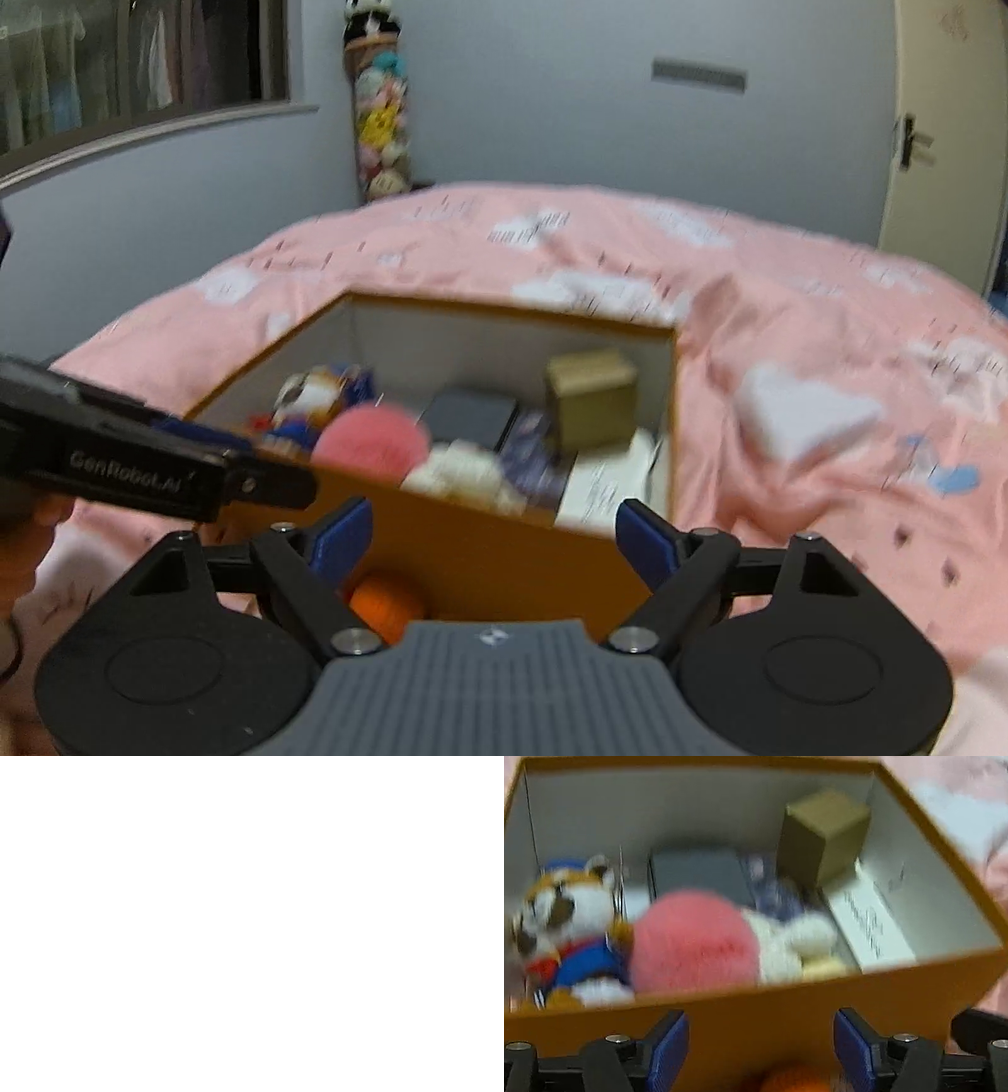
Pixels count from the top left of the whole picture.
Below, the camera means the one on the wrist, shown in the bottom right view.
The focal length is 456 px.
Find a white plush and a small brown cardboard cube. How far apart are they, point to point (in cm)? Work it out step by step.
White plush: pixel (793, 943), depth ≈ 26.4 cm
Small brown cardboard cube: pixel (826, 836), depth ≈ 32.4 cm
Difference in the image plane ≈ 7.8 cm
Depth difference = 32.4 - 26.4 = 6.0 cm
Distance = √(difference in the image plane² + depth difference²) = √(7.8² + 6.0²) = 9.8 cm
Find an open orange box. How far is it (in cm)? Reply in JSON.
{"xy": [750, 1035], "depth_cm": 20.8}
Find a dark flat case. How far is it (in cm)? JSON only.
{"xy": [698, 873], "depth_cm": 35.1}
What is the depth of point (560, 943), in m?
0.22
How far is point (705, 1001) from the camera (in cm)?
17.7
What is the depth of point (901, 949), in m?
0.35
